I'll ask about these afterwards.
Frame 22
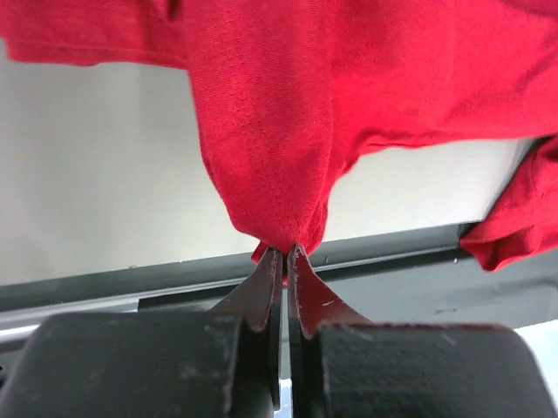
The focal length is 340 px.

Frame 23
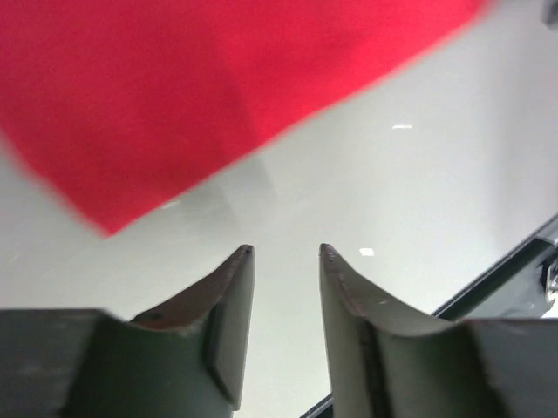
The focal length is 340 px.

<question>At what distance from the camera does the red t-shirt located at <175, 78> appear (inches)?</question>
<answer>5.9in</answer>
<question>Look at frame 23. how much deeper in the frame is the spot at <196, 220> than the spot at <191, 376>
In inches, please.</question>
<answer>4.7in</answer>
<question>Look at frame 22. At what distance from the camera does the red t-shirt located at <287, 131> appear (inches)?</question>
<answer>5.8in</answer>
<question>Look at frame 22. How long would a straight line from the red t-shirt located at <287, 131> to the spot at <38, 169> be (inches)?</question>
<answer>6.0in</answer>
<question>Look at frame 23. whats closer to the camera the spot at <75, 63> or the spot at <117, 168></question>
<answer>the spot at <75, 63></answer>
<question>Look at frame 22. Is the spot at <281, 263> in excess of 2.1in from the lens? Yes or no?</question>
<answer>yes</answer>
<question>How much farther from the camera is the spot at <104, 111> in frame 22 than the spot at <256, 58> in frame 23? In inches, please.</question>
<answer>1.1in</answer>
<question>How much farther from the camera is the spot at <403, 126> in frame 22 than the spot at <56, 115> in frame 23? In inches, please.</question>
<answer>3.5in</answer>
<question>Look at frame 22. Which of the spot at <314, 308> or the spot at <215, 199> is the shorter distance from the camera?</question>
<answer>the spot at <314, 308></answer>
